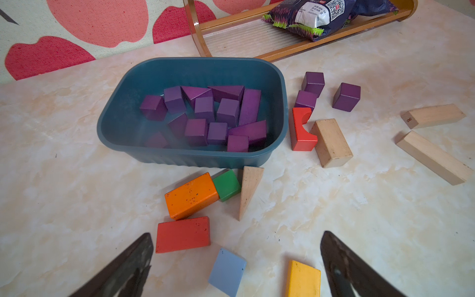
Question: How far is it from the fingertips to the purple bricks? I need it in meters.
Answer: Estimated at 0.273 m.

